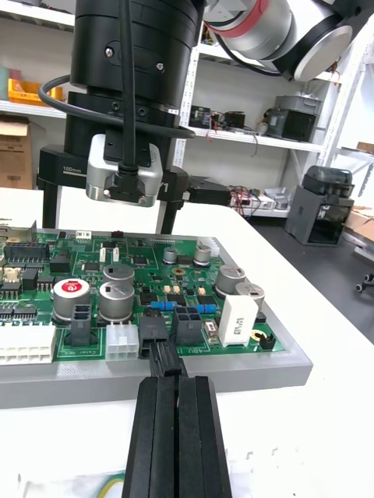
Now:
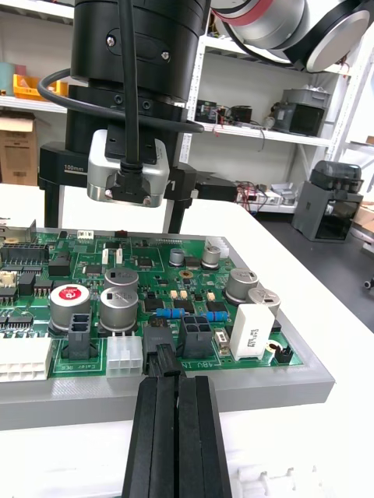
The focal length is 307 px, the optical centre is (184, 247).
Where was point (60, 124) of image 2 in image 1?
[55, 128]
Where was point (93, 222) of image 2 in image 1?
[90, 224]
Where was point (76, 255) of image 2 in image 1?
[75, 254]
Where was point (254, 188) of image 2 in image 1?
[247, 193]
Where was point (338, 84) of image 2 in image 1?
[329, 91]
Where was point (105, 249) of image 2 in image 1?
[102, 248]
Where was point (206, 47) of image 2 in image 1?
[200, 54]
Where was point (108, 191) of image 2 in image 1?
[106, 191]
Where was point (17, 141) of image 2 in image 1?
[11, 145]
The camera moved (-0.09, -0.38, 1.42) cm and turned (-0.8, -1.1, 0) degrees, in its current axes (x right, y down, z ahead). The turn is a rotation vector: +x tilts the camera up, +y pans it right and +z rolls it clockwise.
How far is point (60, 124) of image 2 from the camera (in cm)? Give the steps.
Match in image 1: (55, 128)
Lens distortion: small
With the camera's turn undone = (55, 128) rotated by (0.8, 1.1, 0) degrees = (61, 124)
Disparity in x = 61 − 60 = 1 px, too small to triangulate
Estimated depth ≈ 246.7 cm
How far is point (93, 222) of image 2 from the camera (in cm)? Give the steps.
Match in image 1: (90, 224)
Lens distortion: small
With the camera's turn undone = (90, 224) rotated by (0.8, 1.1, 0) degrees = (96, 220)
Disparity in x = 96 − 93 = 3 px, too small to triangulate
Estimated depth ≈ 62.9 cm
